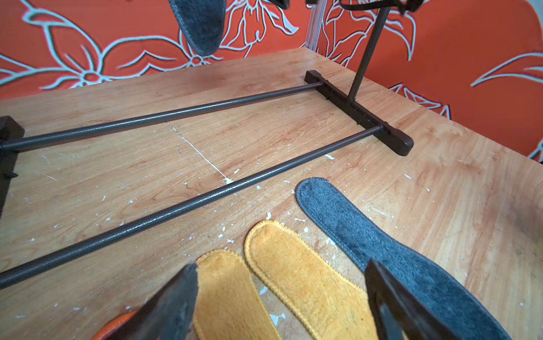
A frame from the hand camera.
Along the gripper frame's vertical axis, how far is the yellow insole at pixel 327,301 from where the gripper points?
4.3 in down

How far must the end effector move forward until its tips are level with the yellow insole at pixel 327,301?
Approximately 1.9 in

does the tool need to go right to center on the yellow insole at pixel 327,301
Yes

